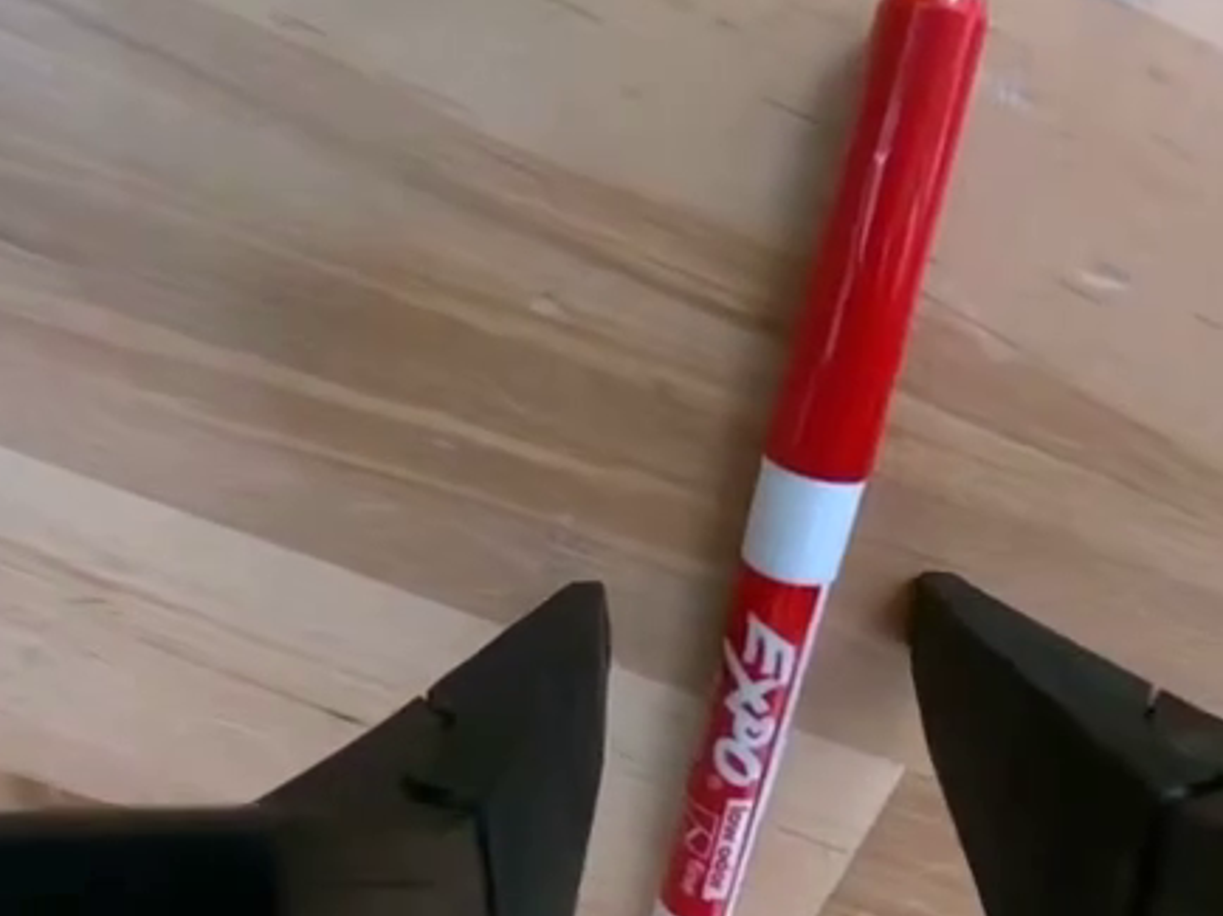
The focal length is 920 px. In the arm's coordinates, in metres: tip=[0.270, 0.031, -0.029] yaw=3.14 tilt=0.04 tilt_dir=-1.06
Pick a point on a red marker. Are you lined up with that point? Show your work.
Red marker: at (931, 12)
Where the gripper would land: (768, 607)
Offset right in the picture ≈ 0.010 m
Offset up in the picture ≈ 0.062 m
Picture right, in the arm's axes = (cos(yaw), sin(yaw)) = (cos(3.14), sin(3.14)) = (-1.000, 0.002)
Picture up, in the arm's axes = (-sin(yaw), cos(yaw)) = (-0.002, -1.000)
Move = offset right × picture right + offset up × picture up = 0.010 × (-1.000, 0.002) + 0.062 × (-0.002, -1.000) = (-0.010, -0.062) m
New position = tip + move = (0.270, 0.031) + (-0.010, -0.062) = (0.260, -0.031) m
Length of the move = √((-0.010)² + (-0.062)²) = 0.063 m
Lined up (within 0.02 m)? 0.063 ≥ 0.02, so no
